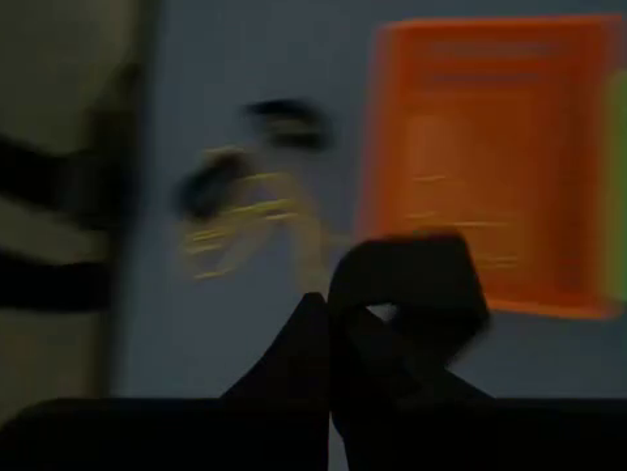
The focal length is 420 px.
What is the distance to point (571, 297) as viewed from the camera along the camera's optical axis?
232 millimetres

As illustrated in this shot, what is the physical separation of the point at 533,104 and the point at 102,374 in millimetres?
339

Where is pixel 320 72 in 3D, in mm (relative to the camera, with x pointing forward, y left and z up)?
(303, -5, 115)

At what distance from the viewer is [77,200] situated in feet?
0.882

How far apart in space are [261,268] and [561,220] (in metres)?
0.183

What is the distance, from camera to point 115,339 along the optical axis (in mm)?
294

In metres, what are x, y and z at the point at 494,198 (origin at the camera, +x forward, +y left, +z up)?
(0.268, -0.111, 0.023)

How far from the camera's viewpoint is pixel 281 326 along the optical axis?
279 millimetres

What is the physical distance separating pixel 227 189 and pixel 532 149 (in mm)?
198

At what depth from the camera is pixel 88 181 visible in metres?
0.278

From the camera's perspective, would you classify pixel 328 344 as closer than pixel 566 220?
Yes

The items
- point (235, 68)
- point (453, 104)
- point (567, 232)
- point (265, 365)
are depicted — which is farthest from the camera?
point (235, 68)

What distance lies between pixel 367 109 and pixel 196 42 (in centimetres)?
14.3

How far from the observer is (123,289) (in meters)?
0.299

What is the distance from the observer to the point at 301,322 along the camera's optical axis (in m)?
0.087

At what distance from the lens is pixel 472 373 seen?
25.9cm

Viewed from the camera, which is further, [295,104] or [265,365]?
[295,104]

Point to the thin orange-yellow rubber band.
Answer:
[307, 262]
